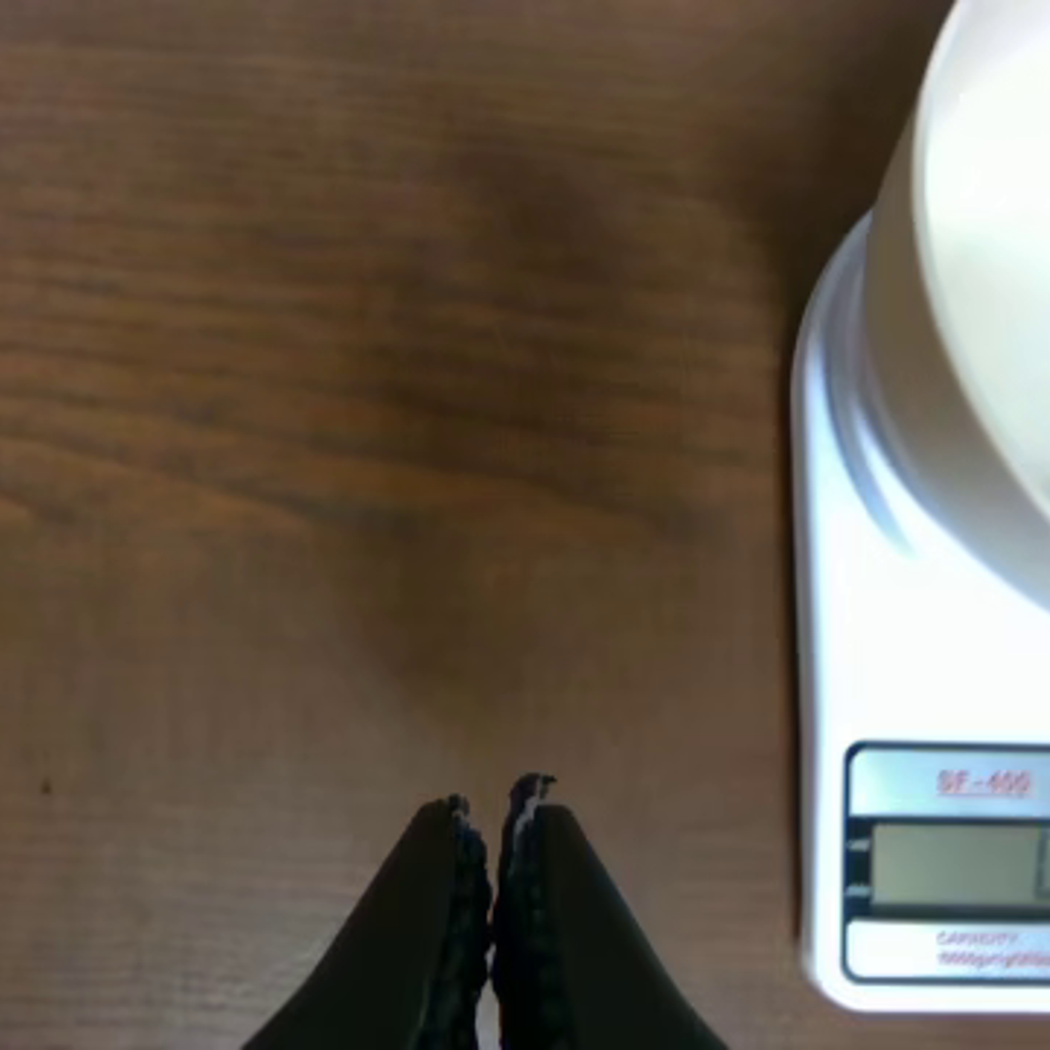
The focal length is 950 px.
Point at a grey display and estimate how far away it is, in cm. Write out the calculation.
Position in the image: (949, 864)
Edges: (978, 906), (981, 824)
Size in pixels = √((981 − 978)² + (906 − 824)²) = 82 px
Actual size ≈ 1.9 cm
Depth = focal length × actual size ÷ size in pixels = 950 × 1.9 ÷ 82 = 22.0 cm
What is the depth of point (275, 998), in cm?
22.5
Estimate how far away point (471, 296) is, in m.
0.263
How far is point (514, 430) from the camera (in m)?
0.256
